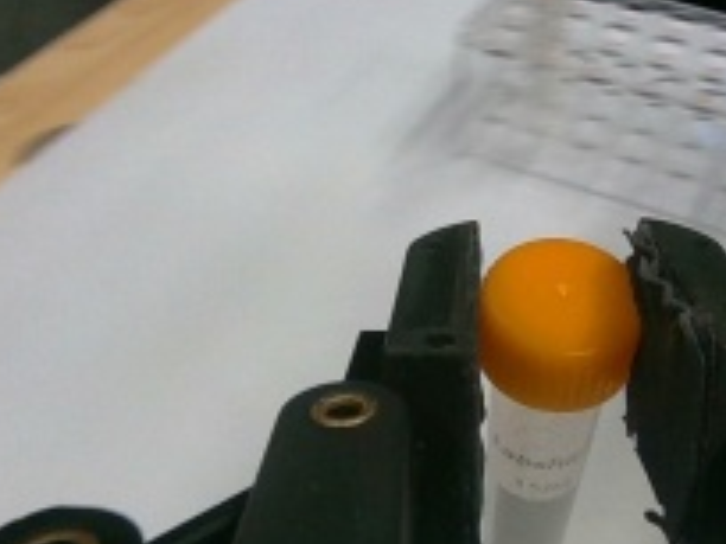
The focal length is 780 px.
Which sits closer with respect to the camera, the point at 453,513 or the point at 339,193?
the point at 453,513

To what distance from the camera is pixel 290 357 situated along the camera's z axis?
0.326 m

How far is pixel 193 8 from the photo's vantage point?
1.837 ft

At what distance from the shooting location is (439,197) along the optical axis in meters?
0.383

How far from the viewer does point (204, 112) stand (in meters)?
0.445

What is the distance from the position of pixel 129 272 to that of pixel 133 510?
0.118m

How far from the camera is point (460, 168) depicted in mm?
396

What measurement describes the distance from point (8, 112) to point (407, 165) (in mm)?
249

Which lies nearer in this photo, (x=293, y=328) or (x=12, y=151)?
(x=293, y=328)

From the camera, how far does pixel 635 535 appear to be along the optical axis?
0.258m

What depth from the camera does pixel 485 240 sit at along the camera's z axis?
1.185ft

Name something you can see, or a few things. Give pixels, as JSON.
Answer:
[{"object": "tube", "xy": [539, 492]}, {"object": "clear plastic rack", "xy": [621, 104]}]

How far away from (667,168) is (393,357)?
330 mm

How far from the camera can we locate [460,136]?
0.414 metres

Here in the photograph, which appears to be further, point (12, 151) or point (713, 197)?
point (12, 151)

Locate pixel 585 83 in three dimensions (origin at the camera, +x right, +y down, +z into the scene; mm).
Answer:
(109, -92, 366)

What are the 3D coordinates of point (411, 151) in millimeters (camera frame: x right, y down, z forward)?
(26, -64, 408)

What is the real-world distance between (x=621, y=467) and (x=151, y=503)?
16.9cm
